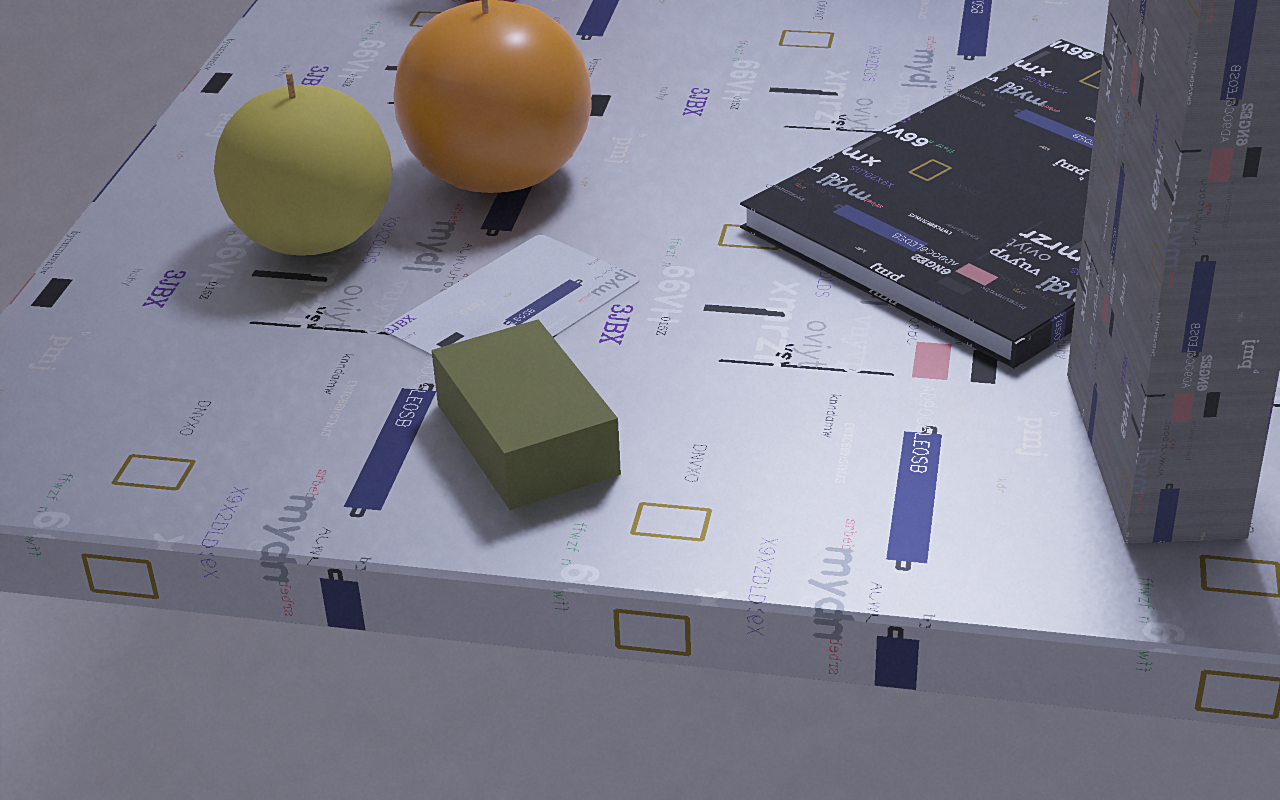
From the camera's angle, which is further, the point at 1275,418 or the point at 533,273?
the point at 533,273

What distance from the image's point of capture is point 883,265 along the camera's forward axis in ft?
2.421

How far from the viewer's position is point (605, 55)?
914 mm

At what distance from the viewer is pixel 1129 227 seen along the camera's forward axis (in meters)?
0.599

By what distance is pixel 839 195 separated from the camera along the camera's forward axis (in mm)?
781

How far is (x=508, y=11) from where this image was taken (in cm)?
78.5

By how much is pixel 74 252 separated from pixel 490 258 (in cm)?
16.7

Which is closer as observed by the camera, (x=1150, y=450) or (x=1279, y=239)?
(x=1279, y=239)

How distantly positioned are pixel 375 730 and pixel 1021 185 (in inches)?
37.76

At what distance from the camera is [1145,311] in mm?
585

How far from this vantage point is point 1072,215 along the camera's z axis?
762mm

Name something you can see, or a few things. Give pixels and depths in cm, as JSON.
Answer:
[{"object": "block", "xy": [526, 413], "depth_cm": 65.0}, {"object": "card", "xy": [515, 295], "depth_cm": 75.0}]

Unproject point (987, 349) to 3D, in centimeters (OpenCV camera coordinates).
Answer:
(12.4, -1.8, 71.0)

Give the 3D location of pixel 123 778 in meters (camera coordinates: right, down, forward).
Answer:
(-0.407, 0.299, 1.564)

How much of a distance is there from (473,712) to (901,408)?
98.5 cm

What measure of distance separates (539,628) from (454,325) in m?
0.151

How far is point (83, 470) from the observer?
0.672 m

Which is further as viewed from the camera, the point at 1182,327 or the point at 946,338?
the point at 946,338
